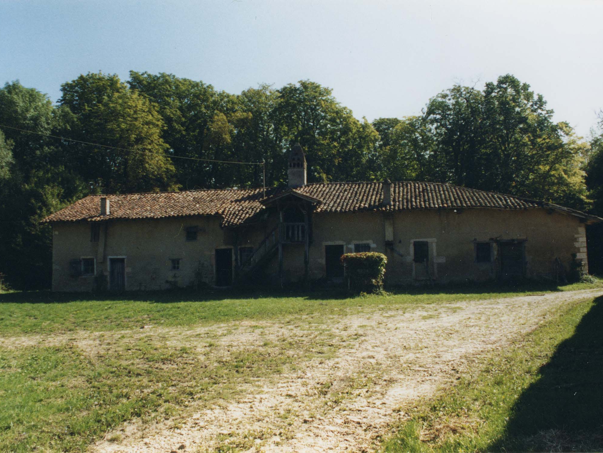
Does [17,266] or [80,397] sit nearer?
[80,397]

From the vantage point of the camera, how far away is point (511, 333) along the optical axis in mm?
9054

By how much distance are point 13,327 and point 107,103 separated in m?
23.4

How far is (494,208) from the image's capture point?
64.5 ft

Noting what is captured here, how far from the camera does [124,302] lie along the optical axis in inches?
710

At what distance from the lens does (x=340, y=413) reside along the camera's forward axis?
5647 mm

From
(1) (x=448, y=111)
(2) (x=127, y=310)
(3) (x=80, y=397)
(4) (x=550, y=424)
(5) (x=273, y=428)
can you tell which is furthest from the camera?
(1) (x=448, y=111)

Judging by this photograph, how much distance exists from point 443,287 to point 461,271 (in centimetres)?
163

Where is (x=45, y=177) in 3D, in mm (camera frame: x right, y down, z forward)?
(-17906, -3432, 30596)

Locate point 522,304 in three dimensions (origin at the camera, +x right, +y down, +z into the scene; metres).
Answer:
(6.83, 2.40, 13.21)

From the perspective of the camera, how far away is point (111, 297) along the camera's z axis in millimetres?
20431

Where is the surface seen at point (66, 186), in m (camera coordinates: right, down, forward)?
(-17.14, -2.94, 31.85)

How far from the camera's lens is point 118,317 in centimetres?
1424

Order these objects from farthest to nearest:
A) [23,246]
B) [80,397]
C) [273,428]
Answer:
[23,246] → [80,397] → [273,428]

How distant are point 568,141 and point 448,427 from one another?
33.8 metres

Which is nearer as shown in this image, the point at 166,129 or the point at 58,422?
the point at 58,422

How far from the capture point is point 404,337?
9.36 metres

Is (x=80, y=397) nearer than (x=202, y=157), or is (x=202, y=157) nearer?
(x=80, y=397)

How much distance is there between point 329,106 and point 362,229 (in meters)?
17.9

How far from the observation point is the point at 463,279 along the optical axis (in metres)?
20.0

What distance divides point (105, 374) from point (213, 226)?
14.7 m

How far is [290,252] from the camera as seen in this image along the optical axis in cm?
2161

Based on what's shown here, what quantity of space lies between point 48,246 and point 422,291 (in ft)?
80.5
